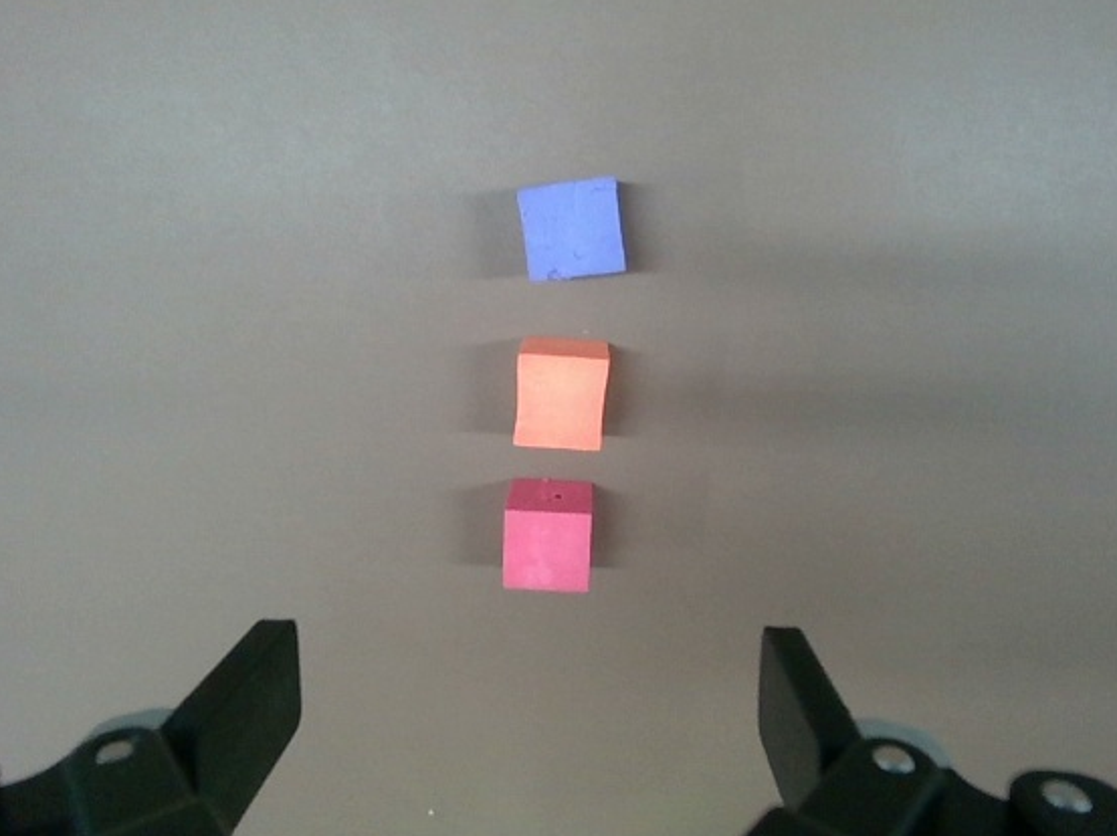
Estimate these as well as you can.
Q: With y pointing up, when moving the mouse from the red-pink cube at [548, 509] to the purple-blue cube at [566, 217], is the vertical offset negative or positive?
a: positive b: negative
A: a: positive
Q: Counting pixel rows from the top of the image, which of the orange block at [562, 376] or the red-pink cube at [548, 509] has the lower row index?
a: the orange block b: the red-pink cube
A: a: the orange block
